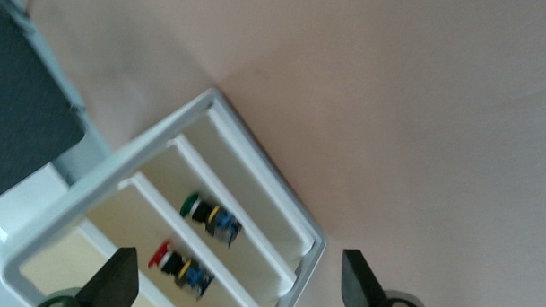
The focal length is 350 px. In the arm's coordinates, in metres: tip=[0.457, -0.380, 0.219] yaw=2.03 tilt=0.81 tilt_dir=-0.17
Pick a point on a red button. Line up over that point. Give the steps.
Red button: pixel (179, 268)
Going straight down, the gripper lands at: (383, 62)
Error right in the image ≈ -0.145 m
Error up in the image ≈ -0.235 m
Image right, in the arm's axes = (cos(yaw), sin(yaw)) = (cos(2.03), sin(2.03)) = (-0.443, 0.896)
Image up, in the arm's axes = (-sin(yaw), cos(yaw)) = (-0.896, -0.443)
Move = error right * image right + error up * image up = -0.145 * (-0.443, 0.896) + (-0.235) * (-0.896, -0.443) = (0.275, -0.026) m
Target = tip + move = (0.457, -0.380) + (0.275, -0.026) = (0.732, -0.406) m
Distance to move = sqrt(0.275^2 + (-0.026)^2) = 0.276 m
Lined up to begin with (within 0.02 m)? 0.276 >= 0.02, so no
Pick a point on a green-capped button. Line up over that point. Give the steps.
Green-capped button: pixel (210, 219)
Going straight down, the gripper lands at: (383, 62)
Error right in the image ≈ -0.142 m
Error up in the image ≈ -0.206 m
Image right, in the arm's axes = (cos(yaw), sin(yaw)) = (cos(2.03), sin(2.03)) = (-0.443, 0.896)
Image up, in the arm's axes = (-sin(yaw), cos(yaw)) = (-0.896, -0.443)
Move = error right * image right + error up * image up = -0.142 * (-0.443, 0.896) + (-0.206) * (-0.896, -0.443) = (0.247, -0.036) m
Target = tip + move = (0.457, -0.380) + (0.247, -0.036) = (0.704, -0.416) m
Distance to move = sqrt(0.247^2 + (-0.036)^2) = 0.250 m
Lined up to begin with (within 0.02 m)? 0.250 >= 0.02, so no
